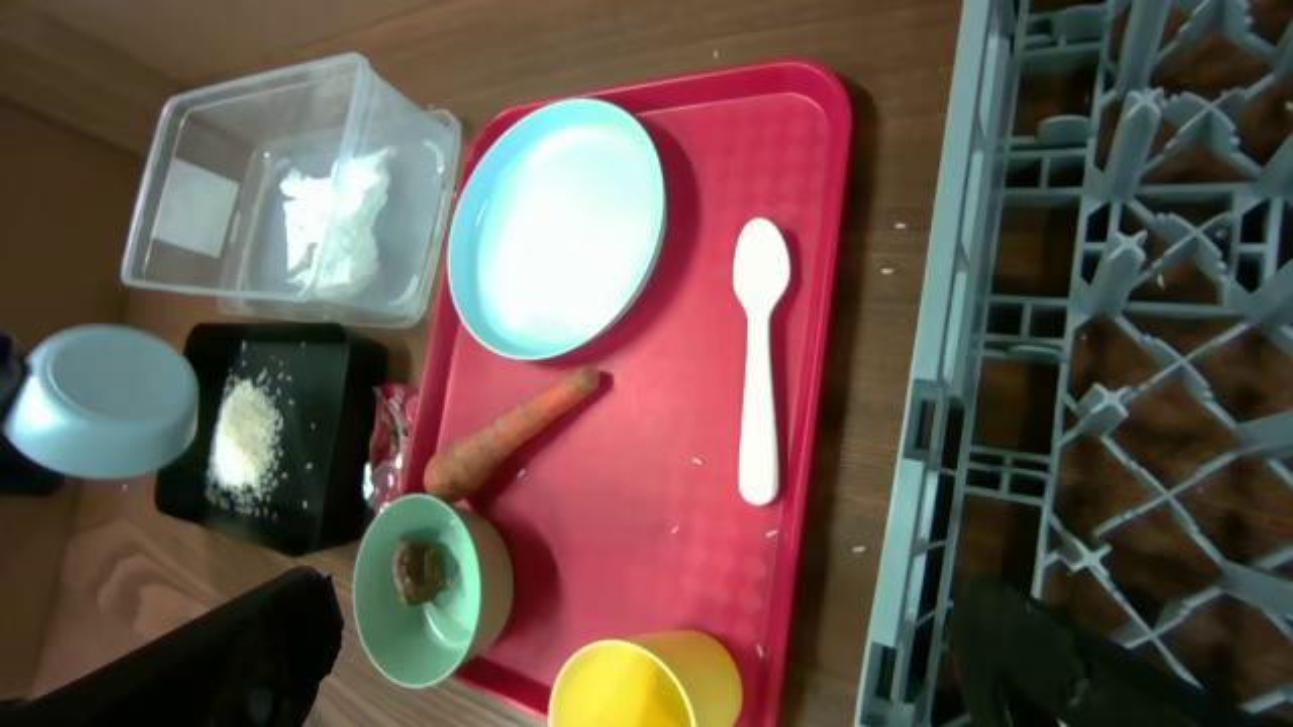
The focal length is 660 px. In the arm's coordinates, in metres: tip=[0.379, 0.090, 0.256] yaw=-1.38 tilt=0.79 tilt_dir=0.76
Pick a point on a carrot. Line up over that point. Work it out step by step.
Carrot: at (459, 467)
Where the gripper would land: (897, 535)
Error right in the picture ≈ -0.267 m
Error up in the picture ≈ 0.035 m
Picture right, in the arm's axes = (cos(yaw), sin(yaw)) = (cos(-1.38), sin(-1.38)) = (0.190, -0.982)
Picture up, in the arm's axes = (-sin(yaw), cos(yaw)) = (0.982, 0.190)
Move = error right × picture right + error up × picture up = -0.267 × (0.190, -0.982) + 0.035 × (0.982, 0.190) = (-0.016, 0.269) m
Target = tip + move = (0.379, 0.090) + (-0.016, 0.269) = (0.363, 0.359) m
Distance to move = √((-0.016)² + 0.269²) = 0.269 m
Lined up to begin with (within 0.02 m)? 0.269 ≥ 0.02, so no
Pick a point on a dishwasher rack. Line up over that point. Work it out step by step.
Dishwasher rack: at (1083, 162)
Where the gripper would land: (897, 535)
Error right in the picture ≈ 0.093 m
Error up in the picture ≈ 0.167 m
Picture right, in the arm's axes = (cos(yaw), sin(yaw)) = (cos(-1.38), sin(-1.38)) = (0.190, -0.982)
Picture up, in the arm's axes = (-sin(yaw), cos(yaw)) = (0.982, 0.190)
Move = error right × picture right + error up × picture up = 0.093 × (0.190, -0.982) + 0.167 × (0.982, 0.190) = (0.182, -0.060) m
Target = tip + move = (0.379, 0.090) + (0.182, -0.060) = (0.561, 0.030) m
Distance to move = √(0.182² + (-0.060)²) = 0.192 m
Lined up to begin with (within 0.02 m)? 0.192 ≥ 0.02, so no
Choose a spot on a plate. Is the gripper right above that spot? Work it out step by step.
Plate: at (558, 219)
Where the gripper would land: (897, 535)
Error right in the picture ≈ -0.213 m
Error up in the picture ≈ 0.210 m
Picture right, in the arm's axes = (cos(yaw), sin(yaw)) = (cos(-1.38), sin(-1.38)) = (0.190, -0.982)
Picture up, in the arm's axes = (-sin(yaw), cos(yaw)) = (0.982, 0.190)
Move = error right × picture right + error up × picture up = -0.213 × (0.190, -0.982) + 0.210 × (0.982, 0.190) = (0.166, 0.249) m
Target = tip + move = (0.379, 0.090) + (0.166, 0.249) = (0.545, 0.339) m
Distance to move = √(0.166² + 0.249²) = 0.299 m
Lined up (within 0.02 m)? 0.299 ≥ 0.02, so no
